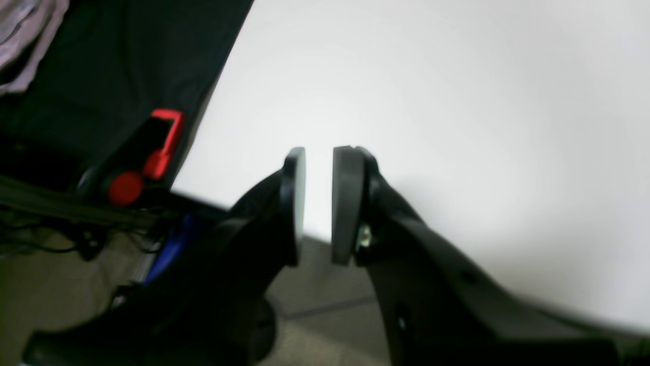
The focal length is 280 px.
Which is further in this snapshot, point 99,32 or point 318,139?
point 99,32

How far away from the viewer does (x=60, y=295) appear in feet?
3.529

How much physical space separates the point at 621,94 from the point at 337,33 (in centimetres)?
19.7

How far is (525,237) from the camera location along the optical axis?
0.155m

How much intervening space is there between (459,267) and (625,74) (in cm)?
20.8

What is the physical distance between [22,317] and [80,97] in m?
1.417

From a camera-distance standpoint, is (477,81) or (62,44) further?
(62,44)

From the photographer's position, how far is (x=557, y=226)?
0.503 feet

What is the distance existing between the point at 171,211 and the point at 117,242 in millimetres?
1138

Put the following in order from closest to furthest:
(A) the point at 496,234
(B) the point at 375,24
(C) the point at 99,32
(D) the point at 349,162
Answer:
1. (D) the point at 349,162
2. (A) the point at 496,234
3. (B) the point at 375,24
4. (C) the point at 99,32

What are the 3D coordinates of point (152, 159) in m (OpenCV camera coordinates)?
(-0.135, -0.020, 0.209)

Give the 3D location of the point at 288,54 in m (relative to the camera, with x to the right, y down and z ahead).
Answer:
(-0.036, -0.112, 0.234)

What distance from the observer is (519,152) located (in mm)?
170

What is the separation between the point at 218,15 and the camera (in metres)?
0.270

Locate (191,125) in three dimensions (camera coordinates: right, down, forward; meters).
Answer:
(-0.118, -0.051, 0.234)

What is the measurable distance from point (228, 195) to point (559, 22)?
0.266m

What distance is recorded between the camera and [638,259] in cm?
14.0

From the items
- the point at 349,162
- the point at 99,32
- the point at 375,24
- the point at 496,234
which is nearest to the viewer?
the point at 349,162

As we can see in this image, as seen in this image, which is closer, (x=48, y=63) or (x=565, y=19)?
(x=565, y=19)

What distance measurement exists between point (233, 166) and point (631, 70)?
0.274 metres

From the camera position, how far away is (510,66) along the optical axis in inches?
7.40

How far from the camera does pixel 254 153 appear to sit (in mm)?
213

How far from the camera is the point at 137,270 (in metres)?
1.022
